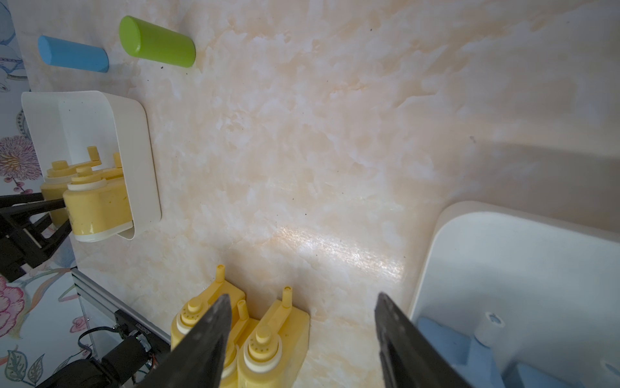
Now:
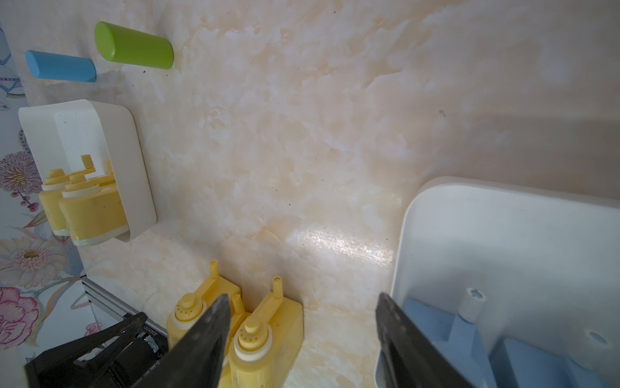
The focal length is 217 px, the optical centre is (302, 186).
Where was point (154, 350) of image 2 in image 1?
[146, 349]
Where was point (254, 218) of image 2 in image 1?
[267, 224]
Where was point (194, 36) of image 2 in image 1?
[220, 37]
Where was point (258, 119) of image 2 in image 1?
[280, 127]
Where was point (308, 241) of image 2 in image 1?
[322, 252]
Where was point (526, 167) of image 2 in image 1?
[553, 198]
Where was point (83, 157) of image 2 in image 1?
[89, 149]
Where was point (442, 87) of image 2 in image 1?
[475, 113]
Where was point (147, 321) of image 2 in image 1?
[140, 319]
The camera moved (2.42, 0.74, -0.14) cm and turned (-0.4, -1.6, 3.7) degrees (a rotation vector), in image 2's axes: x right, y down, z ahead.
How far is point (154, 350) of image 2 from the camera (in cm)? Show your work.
Match in image 1: (146, 349)
Lens distortion: small, but non-square pixels can throw off triangulation
Depth ≈ 44.8 cm
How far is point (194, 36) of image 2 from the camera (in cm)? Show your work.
Match in image 1: (220, 37)
Lens distortion: small, but non-square pixels can throw off triangulation
Depth ≈ 21.9 cm
